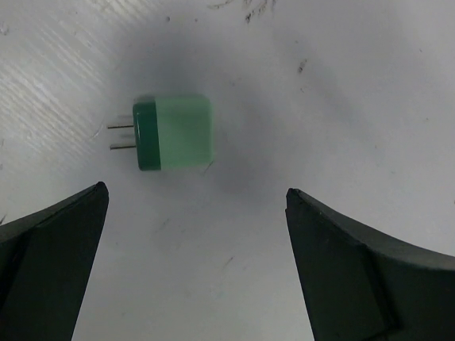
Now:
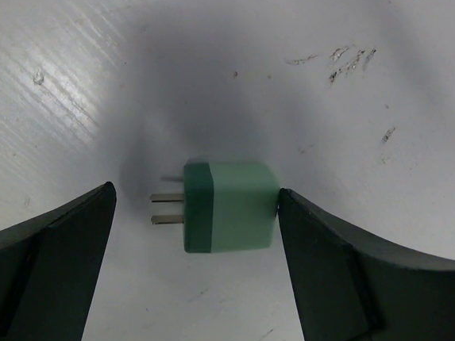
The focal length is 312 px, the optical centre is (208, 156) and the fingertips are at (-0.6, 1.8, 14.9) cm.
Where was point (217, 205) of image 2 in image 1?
[161, 128]
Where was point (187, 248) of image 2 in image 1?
[141, 168]
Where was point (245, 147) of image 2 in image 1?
[185, 82]
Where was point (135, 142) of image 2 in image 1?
[92, 82]
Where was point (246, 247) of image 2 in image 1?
[191, 160]
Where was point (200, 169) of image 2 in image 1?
[147, 103]
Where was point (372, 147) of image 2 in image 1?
[290, 78]
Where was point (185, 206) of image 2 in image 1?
[136, 133]
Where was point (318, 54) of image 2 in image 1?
out of view
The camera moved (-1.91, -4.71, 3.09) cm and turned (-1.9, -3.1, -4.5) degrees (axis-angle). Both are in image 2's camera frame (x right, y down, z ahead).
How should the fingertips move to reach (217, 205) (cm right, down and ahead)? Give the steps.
Match in image 1: (161, 128)
Lens distortion: small
Corrected for the turn = (161, 128) rotated by (1.9, 3.1, 4.5) degrees = (181, 115)
Parallax in y = 115 - 205 = -90 px
Pixels from centre = 115 - 156 = -41 px
Depth = (focal length * move down - pixels from centre * move ahead) / parallax = (312 * (-4.71) - (-41) * 3.09) / (-90) = (-1469.52 - (-126.69)) / (-90) = -1342.83 / (-90) = 14.9 cm
Right of the camera = (x - centre x) * depth / focal length = (217 - 208) * 14.9 / 312 = 0.4 cm
Down from the camera = (y - centre y) * depth / focal length = (205 - 156) * 14.9 / 312 = 2.3 cm
Offset = (right, down, depth) - fingertips = (0.4, 2.3, 14.9) - (-0.6, 1.8, 14.9) = (1.0, 0.5, 0.0) cm
Between the fingers? yes
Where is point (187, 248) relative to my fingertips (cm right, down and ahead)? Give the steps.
Match in image 1: (141, 168)
Lens distortion: small
Corrected for the turn = (141, 168) rotated by (1.9, 3.1, 4.5) degrees = (158, 153)
Parallax in y = 153 - 248 = -95 px
Pixels from centre = 153 - 156 = -3 px
Depth = (focal length * move down - pixels from centre * move ahead) / parallax = (312 * (-4.71) - (-3) * 3.09) / (-95) = (-1469.52 - (-9.27)) / (-95) = -1460.25 / (-95) = 15.4 cm
Right of the camera = (x - centre x) * depth / focal length = (187 - 208) * 15.4 / 312 = -1.0 cm
Down from the camera = (y - centre y) * depth / focal length = (248 - 156) * 15.4 / 312 = 4.5 cm
Offset = (right, down, depth) - fingertips = (-1.0, 4.5, 15.4) - (-0.6, 1.8, 14.9) = (-0.4, 2.7, 0.5) cm
Between the fingers? no
